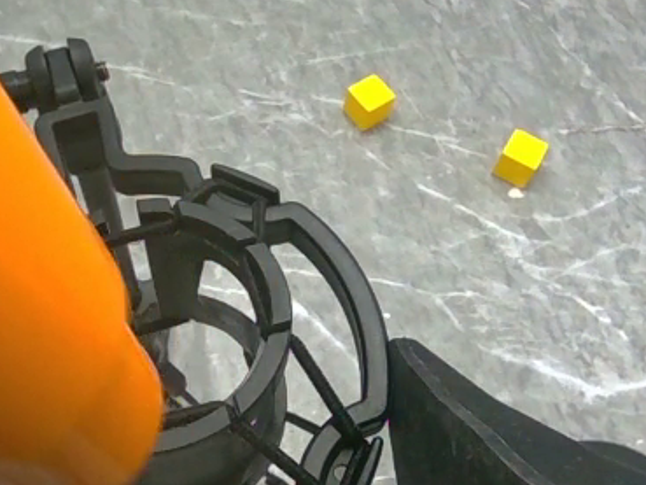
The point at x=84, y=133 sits 17.6 centimeters from the camera.
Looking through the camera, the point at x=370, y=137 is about 56.5 centimeters away.
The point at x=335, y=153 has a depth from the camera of 55.6 centimeters.
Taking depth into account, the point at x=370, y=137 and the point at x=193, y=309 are 41.3 centimeters apart.
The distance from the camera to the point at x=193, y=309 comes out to 16.7 centimeters.
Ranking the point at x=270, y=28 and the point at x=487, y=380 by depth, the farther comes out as the point at x=270, y=28.
